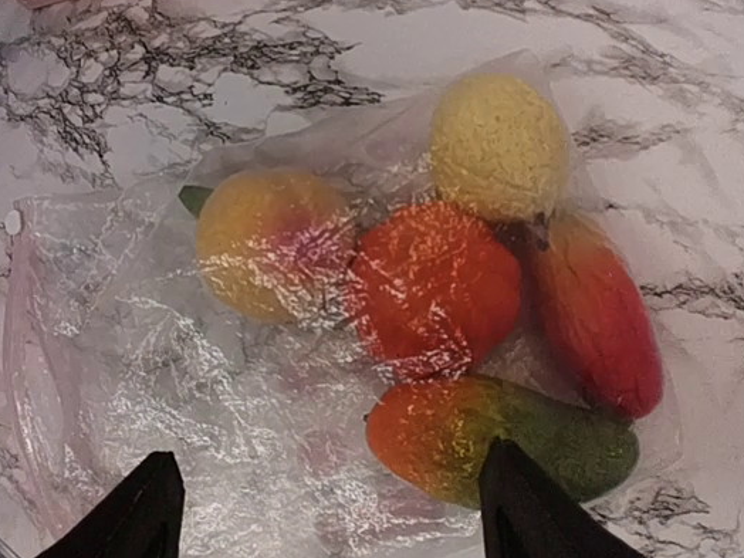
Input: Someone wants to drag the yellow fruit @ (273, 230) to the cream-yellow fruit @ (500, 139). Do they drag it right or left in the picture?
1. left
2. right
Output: 2.
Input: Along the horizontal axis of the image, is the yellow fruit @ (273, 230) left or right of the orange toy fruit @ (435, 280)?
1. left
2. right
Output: 1.
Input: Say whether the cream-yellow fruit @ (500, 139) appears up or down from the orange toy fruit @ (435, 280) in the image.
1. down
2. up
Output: 2.
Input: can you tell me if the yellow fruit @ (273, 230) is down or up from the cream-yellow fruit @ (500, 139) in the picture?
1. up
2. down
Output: 2.
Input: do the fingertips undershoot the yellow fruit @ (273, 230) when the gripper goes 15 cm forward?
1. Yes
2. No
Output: 2.
